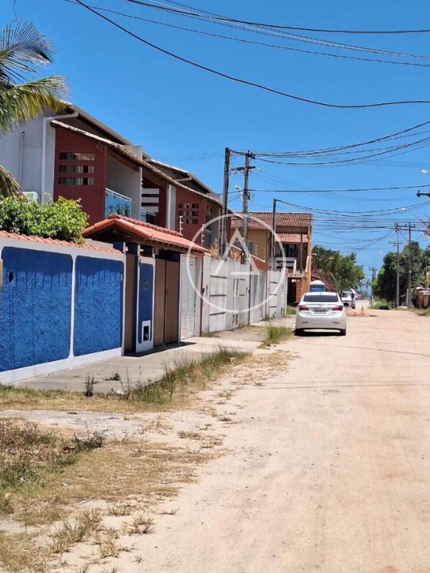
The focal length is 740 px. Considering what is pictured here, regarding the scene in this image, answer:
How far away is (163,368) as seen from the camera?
14.4 metres

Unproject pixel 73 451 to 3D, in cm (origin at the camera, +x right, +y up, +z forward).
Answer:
(-133, -156, 711)

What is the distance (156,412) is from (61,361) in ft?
13.1

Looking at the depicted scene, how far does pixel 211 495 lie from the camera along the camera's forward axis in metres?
6.01

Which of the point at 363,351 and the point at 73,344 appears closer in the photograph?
the point at 73,344

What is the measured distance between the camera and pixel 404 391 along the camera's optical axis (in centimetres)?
1191

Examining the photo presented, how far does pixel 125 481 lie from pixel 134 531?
1211 millimetres

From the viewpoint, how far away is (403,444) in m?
7.99

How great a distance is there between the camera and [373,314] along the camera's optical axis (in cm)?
5336

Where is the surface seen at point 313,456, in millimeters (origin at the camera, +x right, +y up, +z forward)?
(983, -1694, 7441)

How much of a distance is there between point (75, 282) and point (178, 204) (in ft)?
70.6

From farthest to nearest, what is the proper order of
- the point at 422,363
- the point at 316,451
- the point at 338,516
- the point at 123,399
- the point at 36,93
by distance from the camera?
the point at 422,363
the point at 36,93
the point at 123,399
the point at 316,451
the point at 338,516

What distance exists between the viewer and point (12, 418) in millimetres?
8675

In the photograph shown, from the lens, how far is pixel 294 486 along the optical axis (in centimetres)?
633

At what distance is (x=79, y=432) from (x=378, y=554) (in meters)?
4.18

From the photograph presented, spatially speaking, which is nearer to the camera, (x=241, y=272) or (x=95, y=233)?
(x=95, y=233)

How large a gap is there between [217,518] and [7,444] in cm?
260

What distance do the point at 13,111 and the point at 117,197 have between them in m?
11.8

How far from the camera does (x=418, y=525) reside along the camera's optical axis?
5.32 metres

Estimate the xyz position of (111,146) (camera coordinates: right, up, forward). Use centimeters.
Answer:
(-306, 411, 2184)

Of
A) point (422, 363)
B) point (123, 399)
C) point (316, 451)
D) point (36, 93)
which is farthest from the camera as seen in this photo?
point (422, 363)

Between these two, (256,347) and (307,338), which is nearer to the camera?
(256,347)

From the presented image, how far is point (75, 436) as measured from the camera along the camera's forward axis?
7.81 m
